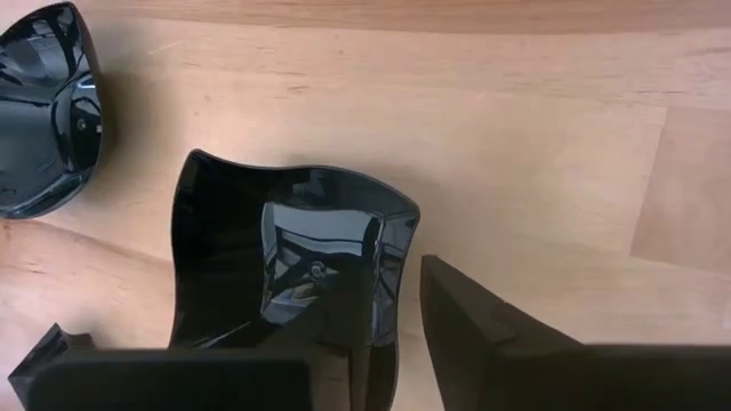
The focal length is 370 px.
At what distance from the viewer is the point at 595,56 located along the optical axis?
0.369 feet

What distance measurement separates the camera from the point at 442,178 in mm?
132

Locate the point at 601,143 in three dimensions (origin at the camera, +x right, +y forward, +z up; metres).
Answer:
(0.074, 0.114, 0.020)

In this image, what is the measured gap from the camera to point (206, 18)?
160mm

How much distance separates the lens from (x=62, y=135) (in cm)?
16.9

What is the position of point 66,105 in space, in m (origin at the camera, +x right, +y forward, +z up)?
(-0.134, 0.168, 0.047)

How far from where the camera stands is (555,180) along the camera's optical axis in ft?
0.392

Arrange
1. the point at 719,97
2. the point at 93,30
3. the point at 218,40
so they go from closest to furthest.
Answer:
the point at 719,97 → the point at 218,40 → the point at 93,30

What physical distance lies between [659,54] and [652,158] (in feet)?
0.098

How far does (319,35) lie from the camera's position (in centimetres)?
14.3

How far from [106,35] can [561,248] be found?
0.732 ft

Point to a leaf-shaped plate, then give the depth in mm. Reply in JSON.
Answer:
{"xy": [41, 109], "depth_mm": 171}

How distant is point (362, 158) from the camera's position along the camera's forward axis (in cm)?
14.2

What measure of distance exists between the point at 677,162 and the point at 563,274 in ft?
0.151

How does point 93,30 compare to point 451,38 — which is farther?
point 93,30

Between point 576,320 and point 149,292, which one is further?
point 149,292

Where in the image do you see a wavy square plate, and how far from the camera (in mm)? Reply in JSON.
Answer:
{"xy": [290, 263], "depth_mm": 125}

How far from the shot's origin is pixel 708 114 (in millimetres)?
104

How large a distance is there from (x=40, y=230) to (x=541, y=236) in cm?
26.2
